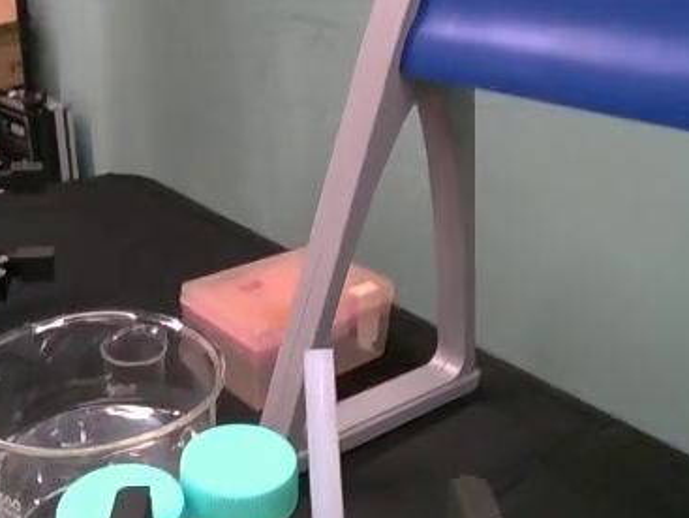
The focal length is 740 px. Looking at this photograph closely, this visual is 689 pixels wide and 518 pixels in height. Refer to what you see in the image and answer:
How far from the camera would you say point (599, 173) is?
727 millimetres

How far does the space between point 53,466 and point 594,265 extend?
2.100ft

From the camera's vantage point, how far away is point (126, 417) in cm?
28.4

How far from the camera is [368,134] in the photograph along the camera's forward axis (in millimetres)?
339

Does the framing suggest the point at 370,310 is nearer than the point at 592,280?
Yes

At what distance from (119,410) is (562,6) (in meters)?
0.23

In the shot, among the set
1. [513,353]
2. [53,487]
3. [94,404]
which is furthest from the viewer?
[513,353]

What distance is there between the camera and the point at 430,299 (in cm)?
93.7

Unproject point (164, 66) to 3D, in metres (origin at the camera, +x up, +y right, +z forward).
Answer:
(0.357, -0.334, 1.335)

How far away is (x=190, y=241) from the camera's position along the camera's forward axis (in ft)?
2.19

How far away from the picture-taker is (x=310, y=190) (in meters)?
1.09

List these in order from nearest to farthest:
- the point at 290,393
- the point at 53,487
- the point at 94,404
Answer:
the point at 53,487
the point at 94,404
the point at 290,393

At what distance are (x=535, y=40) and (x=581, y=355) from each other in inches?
22.14

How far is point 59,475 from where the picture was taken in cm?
21.1

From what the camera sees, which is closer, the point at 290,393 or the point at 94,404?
the point at 94,404

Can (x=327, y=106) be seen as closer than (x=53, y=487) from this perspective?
No

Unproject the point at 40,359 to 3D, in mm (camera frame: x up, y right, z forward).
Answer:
(-40, -120, 281)

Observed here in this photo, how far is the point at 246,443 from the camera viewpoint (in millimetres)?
217

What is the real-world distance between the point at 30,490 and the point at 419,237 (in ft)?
2.46

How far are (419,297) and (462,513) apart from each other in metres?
0.79

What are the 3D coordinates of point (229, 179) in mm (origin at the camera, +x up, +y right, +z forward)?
(137, -198, 1255)

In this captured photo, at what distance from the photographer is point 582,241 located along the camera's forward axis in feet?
2.49

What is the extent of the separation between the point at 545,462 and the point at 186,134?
1.06 metres
